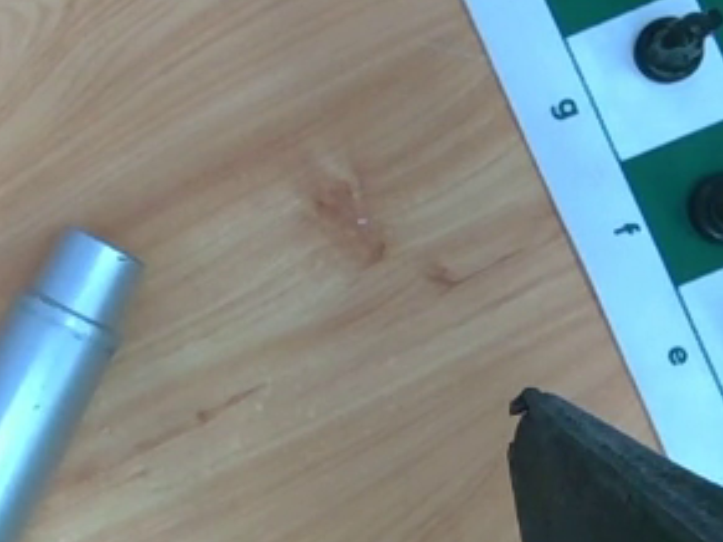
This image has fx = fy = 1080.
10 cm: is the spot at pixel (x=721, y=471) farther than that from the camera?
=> Yes.
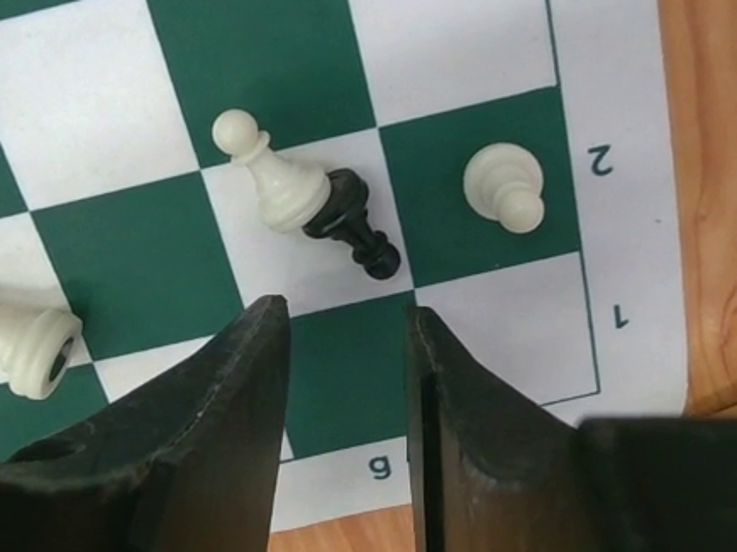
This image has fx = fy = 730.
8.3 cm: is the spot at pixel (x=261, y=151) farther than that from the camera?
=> Yes.
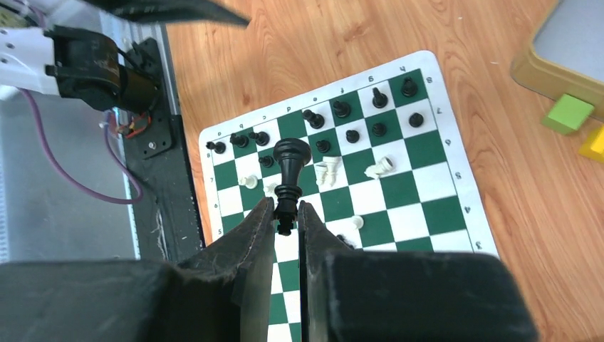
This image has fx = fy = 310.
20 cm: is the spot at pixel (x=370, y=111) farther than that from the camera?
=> Yes.
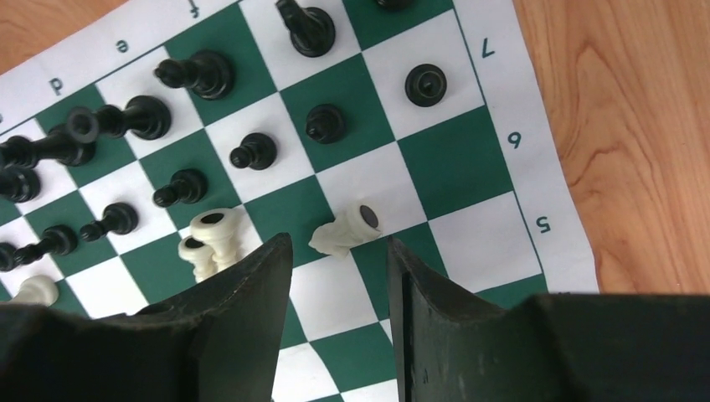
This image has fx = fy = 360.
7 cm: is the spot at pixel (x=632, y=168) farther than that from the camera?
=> Yes.
